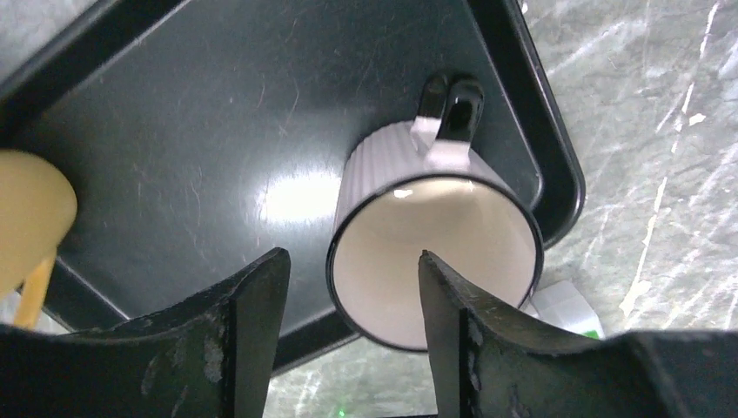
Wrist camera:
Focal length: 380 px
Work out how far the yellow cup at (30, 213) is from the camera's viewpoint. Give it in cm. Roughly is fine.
20
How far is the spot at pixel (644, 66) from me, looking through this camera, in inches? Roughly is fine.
8
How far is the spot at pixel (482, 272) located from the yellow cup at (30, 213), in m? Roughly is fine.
0.24
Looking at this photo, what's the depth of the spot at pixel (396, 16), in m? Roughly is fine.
0.20
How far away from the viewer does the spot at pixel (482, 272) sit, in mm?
165
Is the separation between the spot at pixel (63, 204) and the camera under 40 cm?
Yep.
